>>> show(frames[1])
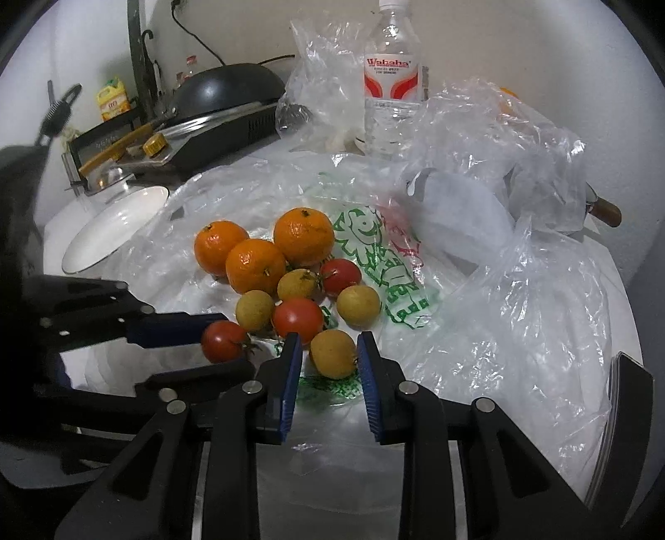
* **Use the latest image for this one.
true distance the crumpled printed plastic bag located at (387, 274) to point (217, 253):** 119 millimetres
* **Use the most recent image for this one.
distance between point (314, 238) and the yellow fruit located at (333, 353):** 86 millimetres
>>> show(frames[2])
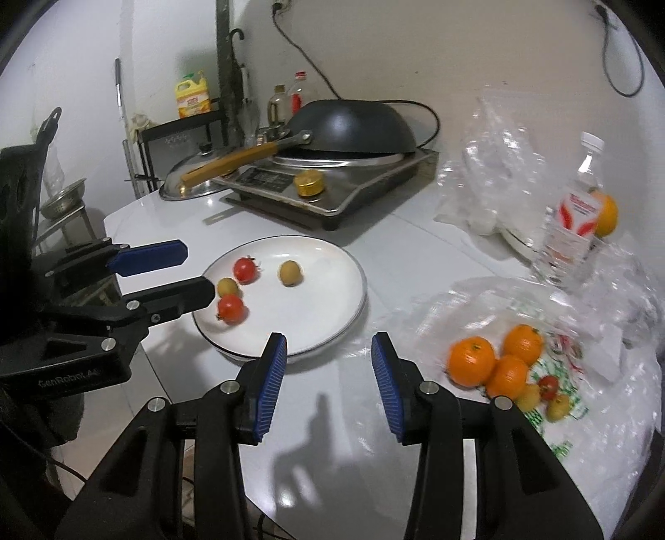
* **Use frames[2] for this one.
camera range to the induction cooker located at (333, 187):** 333 millimetres
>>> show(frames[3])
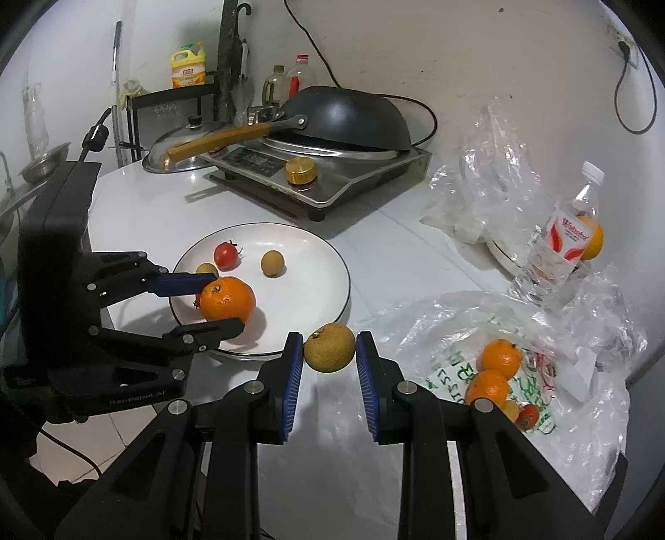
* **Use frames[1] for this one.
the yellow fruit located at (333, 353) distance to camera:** 118 millimetres
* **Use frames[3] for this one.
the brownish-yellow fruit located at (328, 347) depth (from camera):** 114 millimetres
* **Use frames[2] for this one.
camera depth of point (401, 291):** 283 millimetres
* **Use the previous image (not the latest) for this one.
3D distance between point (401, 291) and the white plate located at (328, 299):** 85 millimetres
